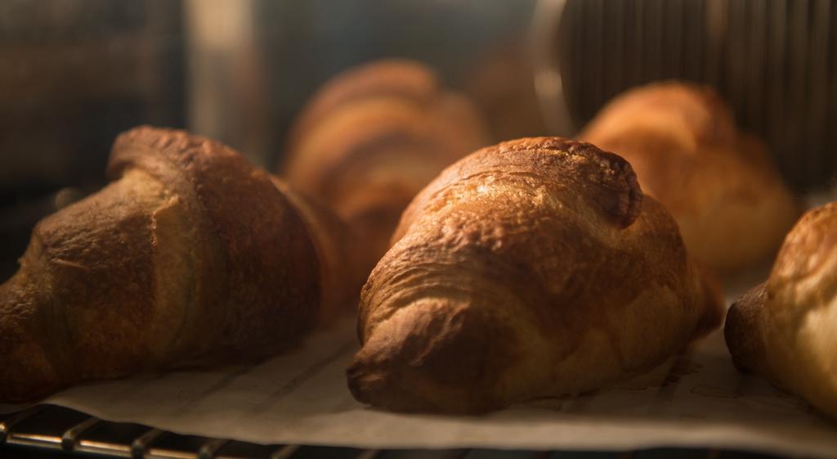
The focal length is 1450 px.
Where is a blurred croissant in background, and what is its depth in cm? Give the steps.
Location: (700, 170)
Endpoints: (622, 95), (777, 247)
Apparent span = sqrt((777 - 622)^2 + (247 - 95)^2) = 217 px
Real span: about 9.2 cm
Distance from the camera = focal length * real span / apparent span = 1450 * 9.2 / 217 = 61.5 cm
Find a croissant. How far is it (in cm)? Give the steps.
Location: (527, 285)
Endpoints: (360, 335), (678, 238)
Apparent span = sqrt((678 - 360)^2 + (335 - 238)^2) = 332 px
Real span: about 9.8 cm
Distance from the camera = focal length * real span / apparent span = 1450 * 9.8 / 332 = 42.8 cm
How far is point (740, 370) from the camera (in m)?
0.454
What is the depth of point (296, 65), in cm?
81.4
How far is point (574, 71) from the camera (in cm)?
74.1
